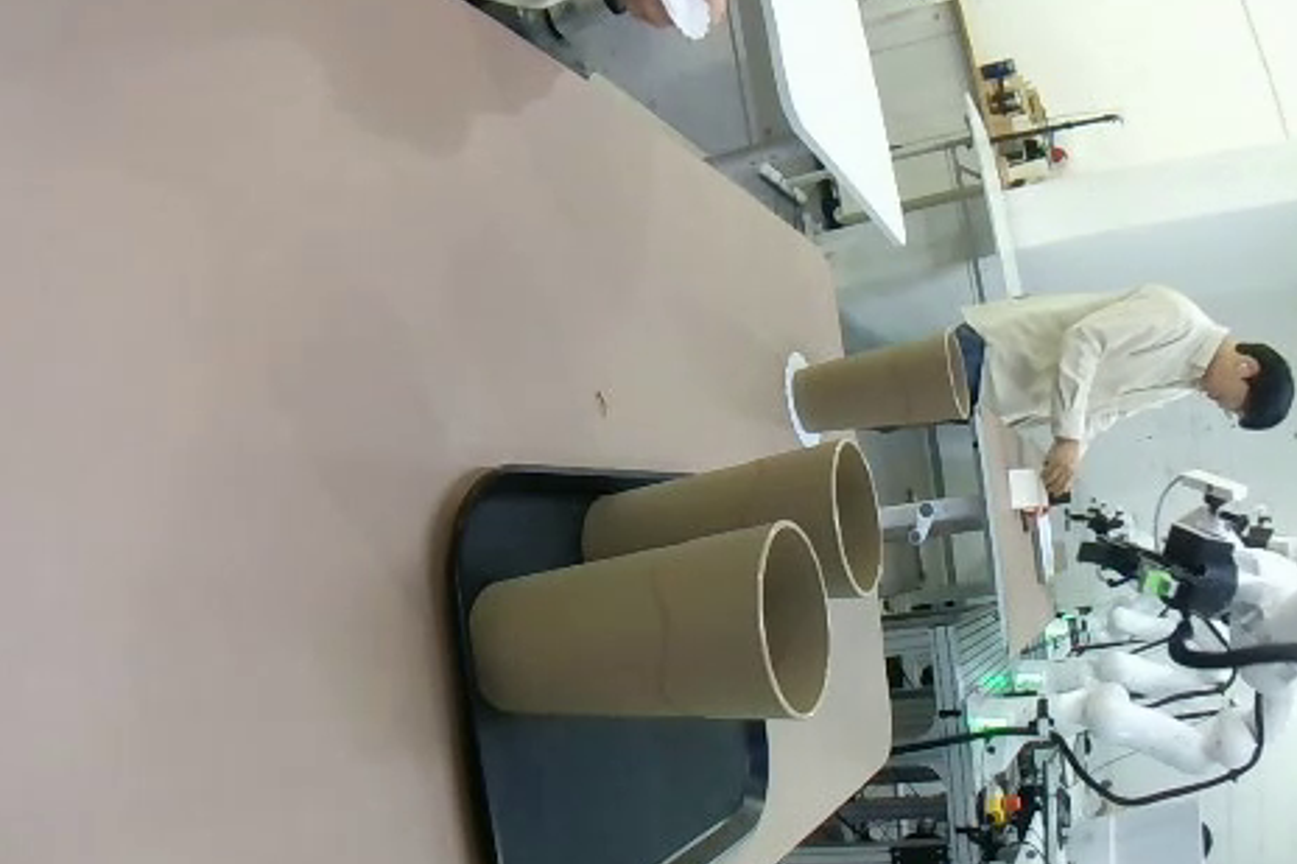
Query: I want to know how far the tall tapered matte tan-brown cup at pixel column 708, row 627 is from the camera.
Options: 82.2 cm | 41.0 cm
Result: 41.0 cm
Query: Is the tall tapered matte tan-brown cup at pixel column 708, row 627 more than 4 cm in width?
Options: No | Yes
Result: Yes
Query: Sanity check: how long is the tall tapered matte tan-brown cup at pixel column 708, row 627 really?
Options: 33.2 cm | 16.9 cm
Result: 16.9 cm
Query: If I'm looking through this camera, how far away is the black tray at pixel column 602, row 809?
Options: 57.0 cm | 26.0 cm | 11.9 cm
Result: 57.0 cm
